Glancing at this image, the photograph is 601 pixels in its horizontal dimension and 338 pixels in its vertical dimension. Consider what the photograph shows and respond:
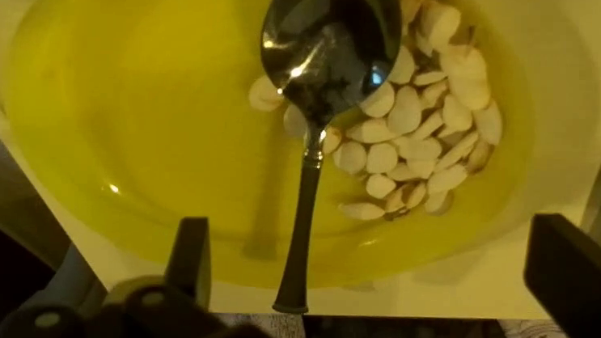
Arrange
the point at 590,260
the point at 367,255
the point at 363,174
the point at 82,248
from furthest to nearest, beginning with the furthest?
1. the point at 82,248
2. the point at 367,255
3. the point at 363,174
4. the point at 590,260

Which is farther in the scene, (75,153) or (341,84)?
(75,153)

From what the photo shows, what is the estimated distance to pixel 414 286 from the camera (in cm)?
31.8

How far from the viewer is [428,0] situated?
0.178 metres

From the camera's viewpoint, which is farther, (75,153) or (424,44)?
(75,153)

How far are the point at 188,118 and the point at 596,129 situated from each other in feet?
0.496

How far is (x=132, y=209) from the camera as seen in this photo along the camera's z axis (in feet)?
0.875

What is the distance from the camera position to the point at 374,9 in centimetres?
17.1

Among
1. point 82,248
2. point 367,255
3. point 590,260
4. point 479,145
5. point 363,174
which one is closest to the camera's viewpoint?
point 590,260

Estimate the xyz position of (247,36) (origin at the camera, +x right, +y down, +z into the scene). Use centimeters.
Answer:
(-1.8, -4.4, 19.6)

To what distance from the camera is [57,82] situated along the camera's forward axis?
0.216 m

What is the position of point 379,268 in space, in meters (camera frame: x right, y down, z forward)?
(0.036, 0.046, 0.275)

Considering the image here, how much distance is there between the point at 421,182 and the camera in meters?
0.242

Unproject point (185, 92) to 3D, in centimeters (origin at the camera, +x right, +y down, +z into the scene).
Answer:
(-4.3, -2.8, 21.8)

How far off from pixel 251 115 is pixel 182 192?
60 mm

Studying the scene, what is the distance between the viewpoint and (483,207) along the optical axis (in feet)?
0.780

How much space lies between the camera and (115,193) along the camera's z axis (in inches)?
10.24

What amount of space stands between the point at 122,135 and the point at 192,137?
29 millimetres

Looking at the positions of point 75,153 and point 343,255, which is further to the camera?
point 343,255

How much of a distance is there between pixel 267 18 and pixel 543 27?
87 mm

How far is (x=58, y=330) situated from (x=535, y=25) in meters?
0.164

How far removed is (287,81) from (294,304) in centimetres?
13.3

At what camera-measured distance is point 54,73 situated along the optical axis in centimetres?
21.3
